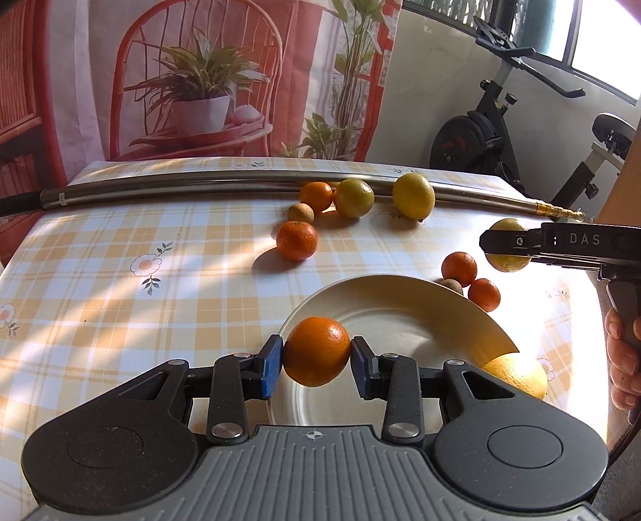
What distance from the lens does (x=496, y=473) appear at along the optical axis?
1.62 inches

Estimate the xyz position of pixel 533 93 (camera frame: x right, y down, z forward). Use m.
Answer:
(1.015, -0.829, 0.924)

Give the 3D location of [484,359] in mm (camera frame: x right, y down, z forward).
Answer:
(139, 71, 210)

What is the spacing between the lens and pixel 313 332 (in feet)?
0.461

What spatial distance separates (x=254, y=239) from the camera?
0.970 feet

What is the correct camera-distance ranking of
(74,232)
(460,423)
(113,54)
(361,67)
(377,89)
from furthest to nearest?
1. (377,89)
2. (361,67)
3. (113,54)
4. (74,232)
5. (460,423)

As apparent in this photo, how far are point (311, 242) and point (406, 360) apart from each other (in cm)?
17.9

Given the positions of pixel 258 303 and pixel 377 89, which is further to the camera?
pixel 377 89

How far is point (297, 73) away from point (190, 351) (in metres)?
0.746

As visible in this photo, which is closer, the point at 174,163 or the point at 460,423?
the point at 460,423

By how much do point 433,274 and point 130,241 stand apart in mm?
316

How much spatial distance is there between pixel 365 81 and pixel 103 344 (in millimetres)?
1010

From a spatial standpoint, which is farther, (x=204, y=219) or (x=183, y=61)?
(x=183, y=61)

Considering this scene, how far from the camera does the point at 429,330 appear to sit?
23.1 centimetres

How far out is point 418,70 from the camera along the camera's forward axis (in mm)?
1186

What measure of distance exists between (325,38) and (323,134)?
1.030 ft

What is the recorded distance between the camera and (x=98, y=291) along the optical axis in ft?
0.697

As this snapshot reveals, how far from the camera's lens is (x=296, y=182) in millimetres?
360

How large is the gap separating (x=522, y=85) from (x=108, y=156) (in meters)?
1.598

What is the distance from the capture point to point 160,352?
18.6 centimetres

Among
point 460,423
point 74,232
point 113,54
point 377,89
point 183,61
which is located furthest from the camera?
point 377,89

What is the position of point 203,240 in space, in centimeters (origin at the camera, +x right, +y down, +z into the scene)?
(-11.1, -3.2, 28.3)

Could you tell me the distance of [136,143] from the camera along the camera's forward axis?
487mm
